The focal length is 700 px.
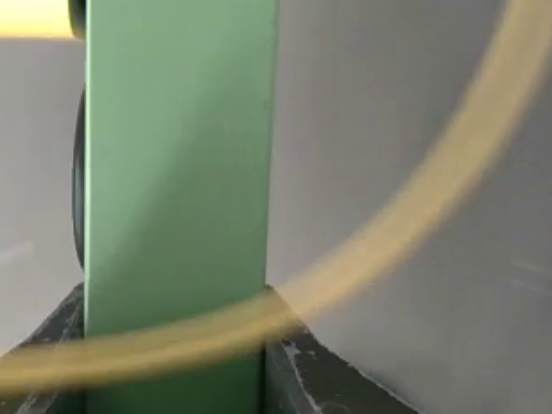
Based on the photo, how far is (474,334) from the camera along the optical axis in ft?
0.681

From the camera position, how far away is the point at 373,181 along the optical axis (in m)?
0.222

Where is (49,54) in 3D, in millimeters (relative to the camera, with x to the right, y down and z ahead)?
(-101, -68, 304)

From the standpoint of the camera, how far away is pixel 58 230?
30.6 cm

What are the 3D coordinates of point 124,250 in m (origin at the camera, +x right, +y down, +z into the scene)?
(-0.023, 0.007, 0.106)

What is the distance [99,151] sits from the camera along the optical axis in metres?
0.103

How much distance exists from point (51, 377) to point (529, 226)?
5.72 inches

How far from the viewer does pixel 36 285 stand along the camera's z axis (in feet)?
1.041

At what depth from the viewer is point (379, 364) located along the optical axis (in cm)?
22.5

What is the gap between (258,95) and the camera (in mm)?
104

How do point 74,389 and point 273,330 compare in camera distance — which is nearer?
point 74,389

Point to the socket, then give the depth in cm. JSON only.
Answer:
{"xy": [174, 88], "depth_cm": 10.2}

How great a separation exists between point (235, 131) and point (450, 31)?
12.3 centimetres

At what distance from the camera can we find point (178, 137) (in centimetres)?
10.4

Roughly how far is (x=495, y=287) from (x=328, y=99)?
0.251 feet

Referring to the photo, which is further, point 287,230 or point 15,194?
point 15,194

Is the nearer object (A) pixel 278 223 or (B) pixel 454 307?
(B) pixel 454 307

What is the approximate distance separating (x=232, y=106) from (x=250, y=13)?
14 mm
